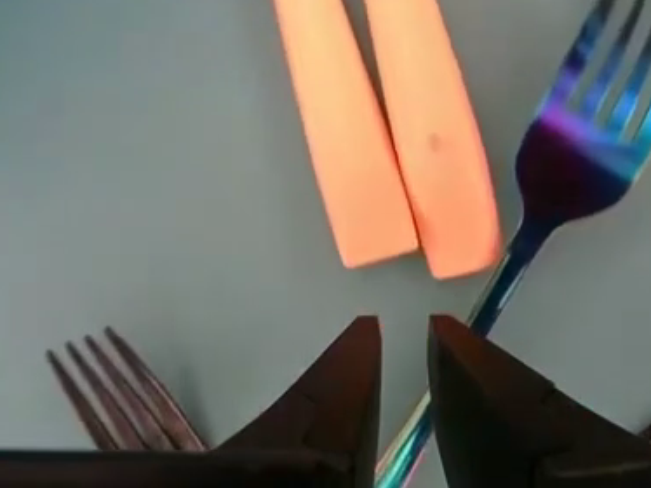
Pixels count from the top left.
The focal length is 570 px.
The iridescent fork at (x=604, y=94) sideways from the fingers: how far?
1: 4.9 centimetres right
2: 4.9 centimetres left
Answer: 1
In the approach direction, what's the distance between the fingertips and the iridescent fork at (x=604, y=94)?
1: 3.7 centimetres
2: 2.4 centimetres
3: 5.7 centimetres
4: 8.7 centimetres
Answer: 1
